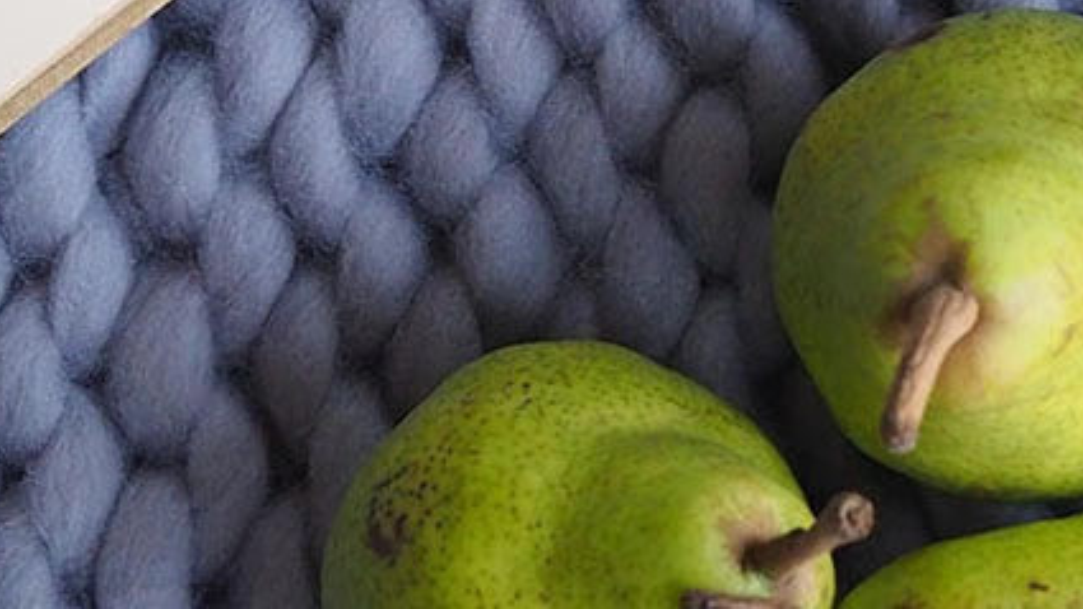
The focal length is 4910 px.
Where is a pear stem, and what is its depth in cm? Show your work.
Position in the image: (926, 360)
Edges: (890, 452), (956, 286)
Apparent size = √((956 − 890)² + (452 − 286)²) = 179 px
Real size ≈ 2.5 cm
Depth = focal length × real size / apparent size = 4910 × 2.5 / 179 = 68.6 cm
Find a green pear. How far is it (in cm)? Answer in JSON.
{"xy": [1023, 256], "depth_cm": 69.6}
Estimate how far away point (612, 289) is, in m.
0.80
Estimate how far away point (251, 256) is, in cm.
80.6
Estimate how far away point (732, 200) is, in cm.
80.0
